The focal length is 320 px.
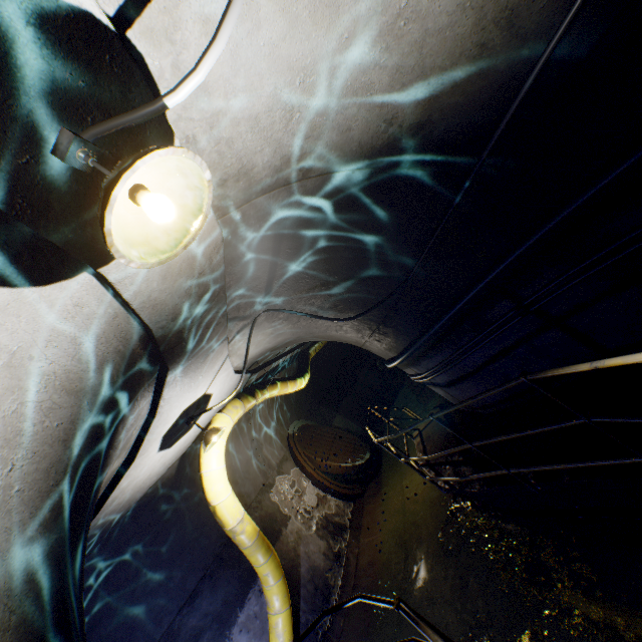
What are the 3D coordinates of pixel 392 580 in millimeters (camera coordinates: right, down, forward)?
(1407, 5087, 6297)

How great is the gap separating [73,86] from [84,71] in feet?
0.22

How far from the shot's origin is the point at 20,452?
1.58 meters

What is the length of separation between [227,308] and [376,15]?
2906 millimetres

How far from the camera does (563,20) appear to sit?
1623 millimetres

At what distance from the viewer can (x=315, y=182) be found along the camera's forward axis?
278cm

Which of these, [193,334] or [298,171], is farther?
[193,334]

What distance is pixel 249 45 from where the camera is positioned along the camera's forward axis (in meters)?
1.61

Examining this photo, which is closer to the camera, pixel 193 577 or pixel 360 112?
pixel 360 112

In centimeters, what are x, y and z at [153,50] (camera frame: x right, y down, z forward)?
(-73, -119, 141)

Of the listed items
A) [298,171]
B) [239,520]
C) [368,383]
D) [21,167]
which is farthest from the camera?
[368,383]

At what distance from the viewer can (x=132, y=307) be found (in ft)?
7.14

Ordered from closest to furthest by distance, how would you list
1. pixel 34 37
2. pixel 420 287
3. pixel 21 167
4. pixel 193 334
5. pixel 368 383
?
pixel 34 37 → pixel 21 167 → pixel 193 334 → pixel 420 287 → pixel 368 383

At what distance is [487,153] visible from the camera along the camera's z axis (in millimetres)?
2328

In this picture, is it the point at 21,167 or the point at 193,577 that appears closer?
the point at 21,167

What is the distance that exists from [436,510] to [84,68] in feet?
26.6

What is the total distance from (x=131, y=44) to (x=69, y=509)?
250 cm

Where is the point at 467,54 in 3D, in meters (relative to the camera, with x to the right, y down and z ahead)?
(0.86, -1.56, 1.88)

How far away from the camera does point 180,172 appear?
127 cm

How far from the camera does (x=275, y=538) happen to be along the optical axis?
6.97 meters

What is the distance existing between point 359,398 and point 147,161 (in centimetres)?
1557

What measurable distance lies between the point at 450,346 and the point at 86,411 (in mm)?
4159

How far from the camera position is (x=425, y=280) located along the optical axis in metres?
3.95
